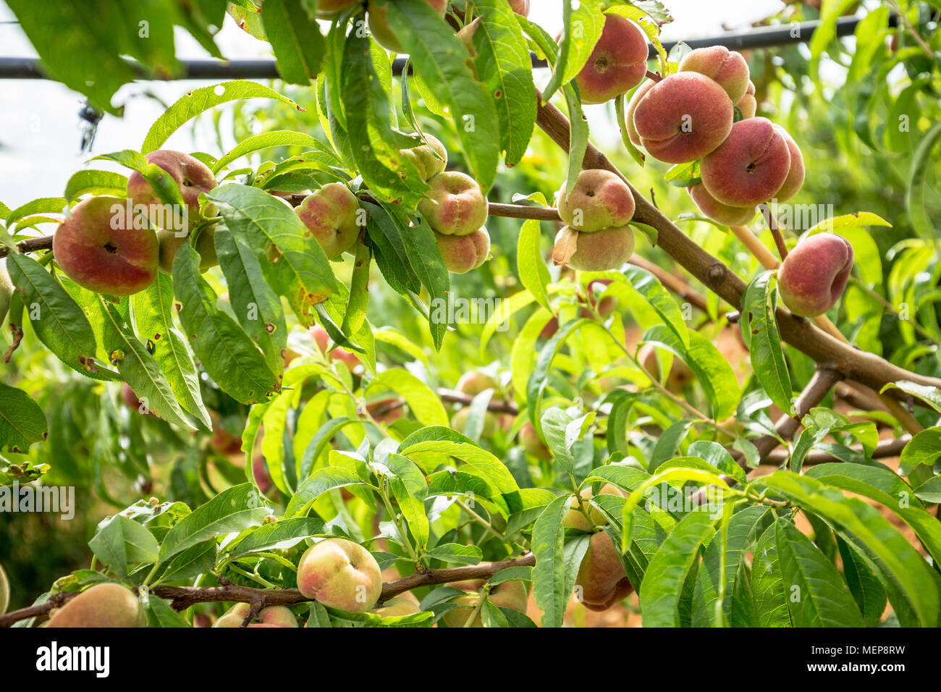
What's the camera depth reading for the green leaf at (375,129), in inches? Answer in JSON.
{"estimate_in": 21}
How much is the distance from the green leaf at (375,129) to the surface at (129,268), in inches? Answer in JSON.
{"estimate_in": 7}
So how far is the ripe peach on branch at (614,61) from the surface at (161,235), in inches? Answer in JSON.
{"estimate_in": 12}
